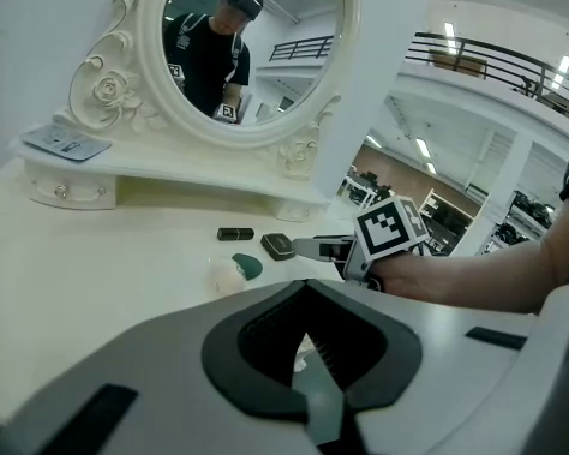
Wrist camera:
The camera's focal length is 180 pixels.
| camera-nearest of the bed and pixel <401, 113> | No bed in this image. |
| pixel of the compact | <277, 247> |
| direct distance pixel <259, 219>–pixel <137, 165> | 0.31 m. |
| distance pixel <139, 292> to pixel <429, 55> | 3.86 m. |
